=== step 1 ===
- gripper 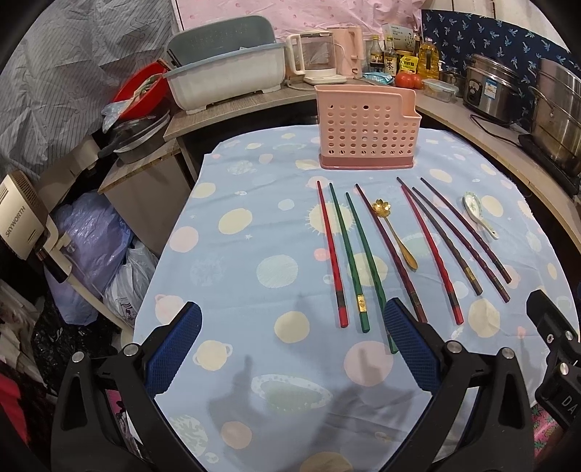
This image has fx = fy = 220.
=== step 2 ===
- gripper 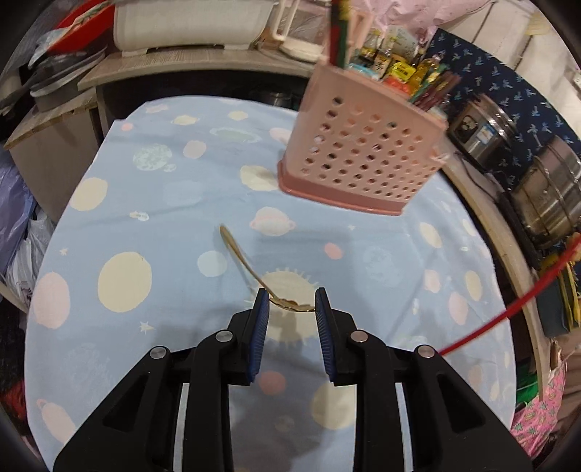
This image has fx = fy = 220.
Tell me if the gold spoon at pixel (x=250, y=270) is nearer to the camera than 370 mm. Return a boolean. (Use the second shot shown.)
true
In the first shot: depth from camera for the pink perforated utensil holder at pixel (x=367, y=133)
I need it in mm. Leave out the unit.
328
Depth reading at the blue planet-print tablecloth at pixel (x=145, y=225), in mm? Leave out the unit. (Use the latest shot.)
172
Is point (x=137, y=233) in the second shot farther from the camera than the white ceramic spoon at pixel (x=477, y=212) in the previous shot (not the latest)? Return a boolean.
false
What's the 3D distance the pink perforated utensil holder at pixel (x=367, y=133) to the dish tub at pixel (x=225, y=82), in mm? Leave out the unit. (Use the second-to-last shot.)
508
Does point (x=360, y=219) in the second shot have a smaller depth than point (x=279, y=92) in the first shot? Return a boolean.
true
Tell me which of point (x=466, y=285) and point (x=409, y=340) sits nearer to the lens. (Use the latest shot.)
point (x=409, y=340)
